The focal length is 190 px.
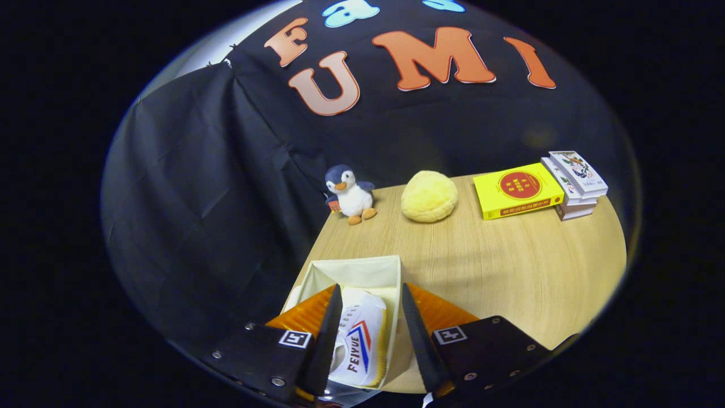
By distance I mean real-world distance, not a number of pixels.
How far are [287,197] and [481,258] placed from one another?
92.0 cm

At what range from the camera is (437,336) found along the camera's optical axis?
0.065 m

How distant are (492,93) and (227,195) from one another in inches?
46.07

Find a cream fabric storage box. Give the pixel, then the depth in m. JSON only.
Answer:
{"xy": [355, 271], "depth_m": 0.339}

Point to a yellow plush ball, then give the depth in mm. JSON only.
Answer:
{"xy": [429, 196], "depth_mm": 472}

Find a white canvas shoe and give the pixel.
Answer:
(362, 334)

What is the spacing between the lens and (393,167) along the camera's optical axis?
0.800m

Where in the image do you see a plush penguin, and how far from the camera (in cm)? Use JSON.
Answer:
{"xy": [349, 194], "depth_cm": 61.5}

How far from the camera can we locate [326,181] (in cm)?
59.3

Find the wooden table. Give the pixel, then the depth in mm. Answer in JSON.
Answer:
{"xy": [510, 266], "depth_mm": 320}

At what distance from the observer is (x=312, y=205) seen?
1.061 m

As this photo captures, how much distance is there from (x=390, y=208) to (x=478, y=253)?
35.4 cm

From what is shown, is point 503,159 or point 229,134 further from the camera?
point 229,134

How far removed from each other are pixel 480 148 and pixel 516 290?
57.9cm

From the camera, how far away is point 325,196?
109.6 cm

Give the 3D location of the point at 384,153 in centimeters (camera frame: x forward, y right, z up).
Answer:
(76.3, 6.7, 28.7)

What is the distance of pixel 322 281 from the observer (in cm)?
36.0

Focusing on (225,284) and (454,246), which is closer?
(454,246)

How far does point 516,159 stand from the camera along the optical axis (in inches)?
21.13

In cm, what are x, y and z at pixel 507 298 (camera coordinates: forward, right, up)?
(26.8, 29.4, -21.1)

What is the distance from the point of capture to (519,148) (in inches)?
19.74

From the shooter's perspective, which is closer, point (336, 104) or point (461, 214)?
point (461, 214)

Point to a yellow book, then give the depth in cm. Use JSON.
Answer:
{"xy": [516, 190], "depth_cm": 40.9}
